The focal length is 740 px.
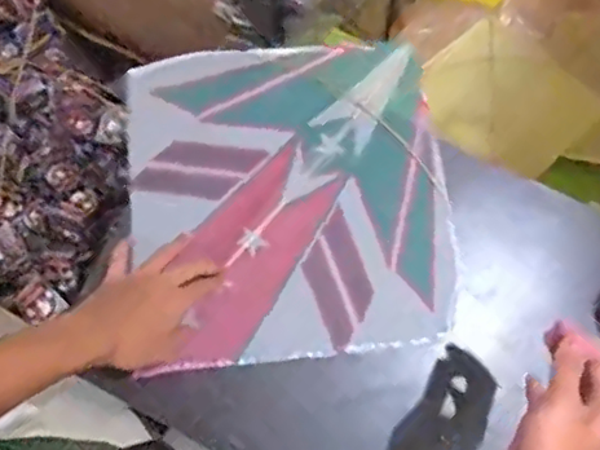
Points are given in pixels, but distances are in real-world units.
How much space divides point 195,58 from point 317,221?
0.724 feet

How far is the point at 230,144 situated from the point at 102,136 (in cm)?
37.1

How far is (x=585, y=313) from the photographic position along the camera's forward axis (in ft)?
2.593

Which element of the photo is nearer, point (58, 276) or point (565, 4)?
point (58, 276)

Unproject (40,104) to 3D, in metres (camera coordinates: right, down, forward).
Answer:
(-0.385, -0.180, 1.082)

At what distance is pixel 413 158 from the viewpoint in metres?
0.784

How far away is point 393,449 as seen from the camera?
73.8 centimetres

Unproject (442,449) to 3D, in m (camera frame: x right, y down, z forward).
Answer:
(0.141, 0.221, 0.731)

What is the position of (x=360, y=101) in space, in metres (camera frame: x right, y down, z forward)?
(0.064, -0.132, 0.788)

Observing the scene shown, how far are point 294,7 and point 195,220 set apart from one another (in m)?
0.248

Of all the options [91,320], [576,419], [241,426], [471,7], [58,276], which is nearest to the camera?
[576,419]

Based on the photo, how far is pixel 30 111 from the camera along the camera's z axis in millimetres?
1083

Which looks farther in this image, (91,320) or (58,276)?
(58,276)

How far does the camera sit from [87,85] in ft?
3.561

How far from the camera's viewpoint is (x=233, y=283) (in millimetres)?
753

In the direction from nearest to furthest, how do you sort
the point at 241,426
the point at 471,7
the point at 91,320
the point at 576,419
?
the point at 576,419, the point at 91,320, the point at 241,426, the point at 471,7

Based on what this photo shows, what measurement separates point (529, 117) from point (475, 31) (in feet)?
0.695

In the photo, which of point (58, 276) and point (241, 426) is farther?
point (58, 276)

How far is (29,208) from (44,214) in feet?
0.077

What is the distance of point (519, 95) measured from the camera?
1509 millimetres

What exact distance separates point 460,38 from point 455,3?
0.071 meters

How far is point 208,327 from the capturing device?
744 millimetres

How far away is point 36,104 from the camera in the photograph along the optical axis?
1.082 metres
